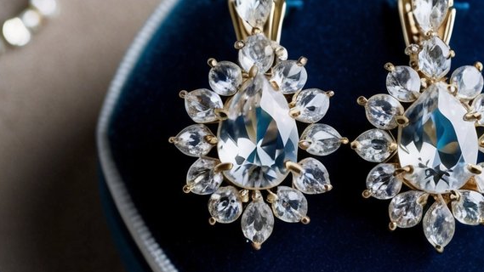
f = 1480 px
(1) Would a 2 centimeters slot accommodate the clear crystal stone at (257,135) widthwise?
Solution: yes
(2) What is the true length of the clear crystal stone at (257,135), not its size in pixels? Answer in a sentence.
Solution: I'd guess 1.3 centimeters.
